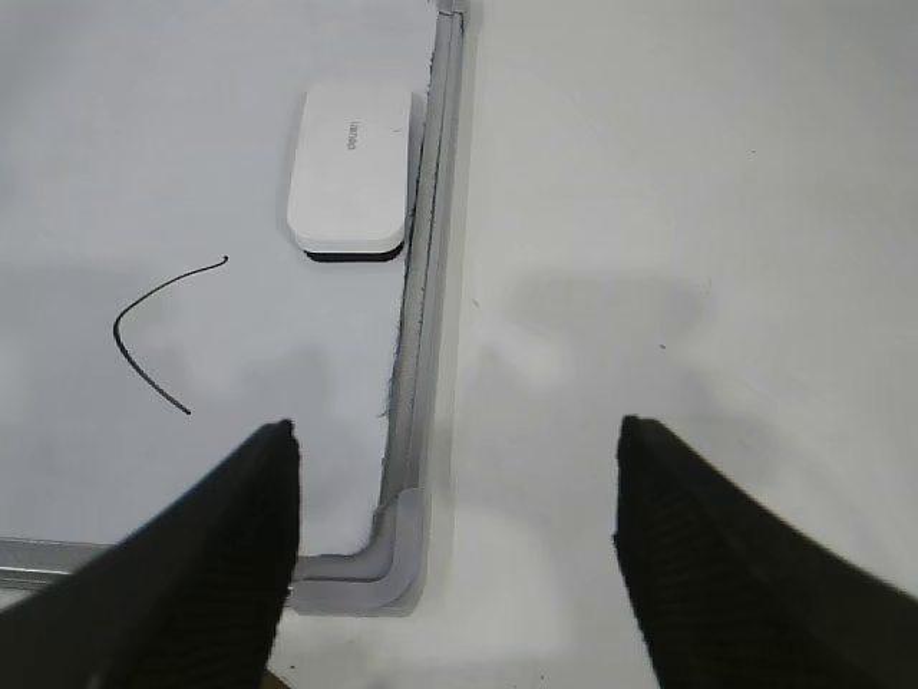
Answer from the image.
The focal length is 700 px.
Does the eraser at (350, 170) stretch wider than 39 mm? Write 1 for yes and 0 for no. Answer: 1
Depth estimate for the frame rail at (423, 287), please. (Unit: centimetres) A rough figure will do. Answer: About 36 cm from the camera.
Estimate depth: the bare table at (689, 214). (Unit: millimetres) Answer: Approximately 409 mm.
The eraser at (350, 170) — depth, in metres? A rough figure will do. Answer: 0.37 m, roughly.
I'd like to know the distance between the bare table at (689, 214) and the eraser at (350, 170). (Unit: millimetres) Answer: It comes to 195 mm.
